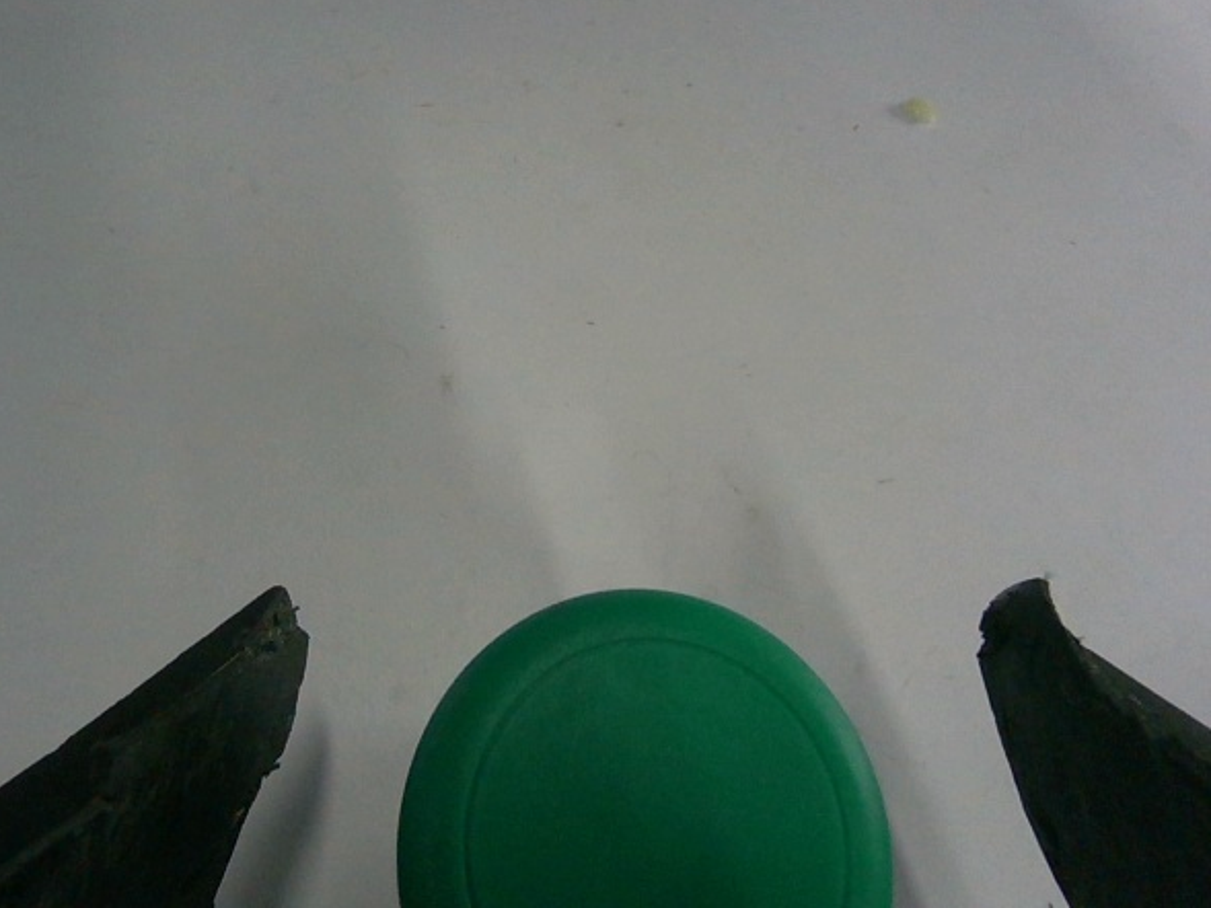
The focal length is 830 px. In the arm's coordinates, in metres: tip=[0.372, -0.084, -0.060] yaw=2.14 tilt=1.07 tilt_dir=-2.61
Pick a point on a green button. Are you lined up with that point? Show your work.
Green button: at (646, 754)
Where the gripper would land, going straight down: (598, 701)
Error right in the picture ≈ -0.004 m
Error up in the picture ≈ -0.021 m
Picture right, in the arm's axes = (cos(yaw), sin(yaw)) = (cos(2.14), sin(2.14)) = (-0.539, 0.842)
Picture up, in the arm's axes = (-sin(yaw), cos(yaw)) = (-0.842, -0.539)
Move = error right * picture right + error up * picture up = -0.004 * (-0.539, 0.842) + (-0.021) * (-0.842, -0.539) = (0.020, 0.008) m
New position = tip + move = (0.372, -0.084) + (0.020, 0.008) = (0.392, -0.076) m
Length of the move = sqrt(0.020^2 + 0.008^2) = 0.022 m
Lined up (within 0.02 m)? 0.022 >= 0.02, so no
